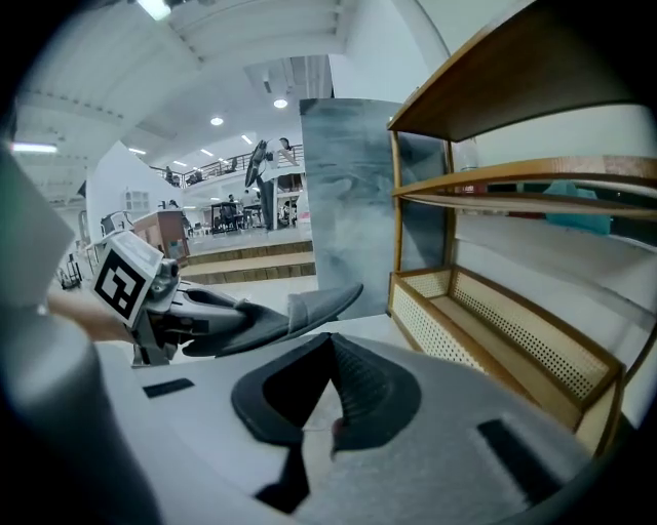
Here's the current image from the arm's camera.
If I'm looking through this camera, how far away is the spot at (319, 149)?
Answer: 42.4 centimetres
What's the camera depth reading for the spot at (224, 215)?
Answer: 387.8 centimetres
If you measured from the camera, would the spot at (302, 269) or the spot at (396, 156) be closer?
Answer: The spot at (396, 156)
